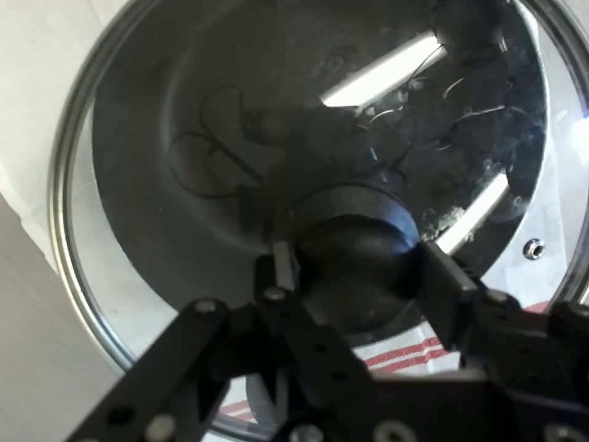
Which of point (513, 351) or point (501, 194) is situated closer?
point (513, 351)

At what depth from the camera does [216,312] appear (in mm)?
115

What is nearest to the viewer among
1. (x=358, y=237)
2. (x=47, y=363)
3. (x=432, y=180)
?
(x=358, y=237)

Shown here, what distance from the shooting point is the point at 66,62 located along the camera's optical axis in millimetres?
319

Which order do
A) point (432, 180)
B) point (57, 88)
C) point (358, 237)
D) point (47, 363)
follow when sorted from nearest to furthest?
point (358, 237)
point (432, 180)
point (57, 88)
point (47, 363)

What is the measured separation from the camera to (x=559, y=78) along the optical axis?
337 mm

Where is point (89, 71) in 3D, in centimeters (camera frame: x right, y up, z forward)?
(-8.5, 6.2, 18.2)

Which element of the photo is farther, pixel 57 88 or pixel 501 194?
pixel 57 88

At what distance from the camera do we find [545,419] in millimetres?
77

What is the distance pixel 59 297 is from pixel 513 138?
0.361 m

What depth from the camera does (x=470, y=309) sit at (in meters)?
0.130

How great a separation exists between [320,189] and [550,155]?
0.267 m

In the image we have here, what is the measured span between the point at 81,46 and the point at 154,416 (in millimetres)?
310

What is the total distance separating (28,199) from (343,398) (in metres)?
0.351

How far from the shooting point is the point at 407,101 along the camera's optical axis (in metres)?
0.204

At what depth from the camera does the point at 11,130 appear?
0.332 meters

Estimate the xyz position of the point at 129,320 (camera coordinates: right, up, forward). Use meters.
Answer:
(-0.146, -0.088, 0.391)

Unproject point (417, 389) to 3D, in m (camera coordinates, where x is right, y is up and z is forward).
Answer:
(0.025, -0.035, 0.095)

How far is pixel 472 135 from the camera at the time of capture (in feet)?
0.687

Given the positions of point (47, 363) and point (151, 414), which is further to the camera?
point (47, 363)

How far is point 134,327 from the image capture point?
15.51 inches

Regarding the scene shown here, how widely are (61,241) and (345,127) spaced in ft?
0.444

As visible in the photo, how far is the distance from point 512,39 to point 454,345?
5.47 inches
